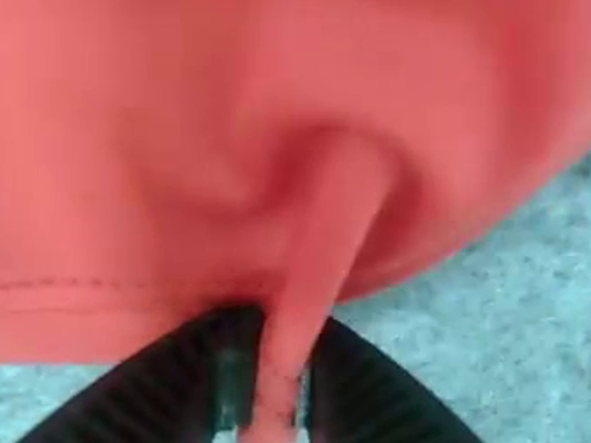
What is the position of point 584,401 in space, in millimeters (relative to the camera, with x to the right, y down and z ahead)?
(50, 31, 140)

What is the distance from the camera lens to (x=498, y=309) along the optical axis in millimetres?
129

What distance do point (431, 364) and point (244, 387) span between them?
0.034 m

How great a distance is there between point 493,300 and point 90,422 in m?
0.065

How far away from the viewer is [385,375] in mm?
112

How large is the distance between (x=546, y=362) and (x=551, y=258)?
0.81 inches

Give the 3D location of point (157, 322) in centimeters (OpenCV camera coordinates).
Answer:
(-2.1, 1.5, 12.4)

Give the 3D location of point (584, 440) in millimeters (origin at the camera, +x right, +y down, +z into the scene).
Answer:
(52, 39, 145)

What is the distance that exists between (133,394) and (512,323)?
0.203ft

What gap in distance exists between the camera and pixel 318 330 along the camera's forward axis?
4.67 inches

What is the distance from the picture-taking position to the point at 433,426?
4.03 inches

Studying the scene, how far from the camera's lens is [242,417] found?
0.123 m

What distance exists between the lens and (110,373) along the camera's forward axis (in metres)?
0.109

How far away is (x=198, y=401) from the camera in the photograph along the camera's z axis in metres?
0.111

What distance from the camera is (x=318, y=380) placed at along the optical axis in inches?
4.51

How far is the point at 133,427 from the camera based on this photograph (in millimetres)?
101
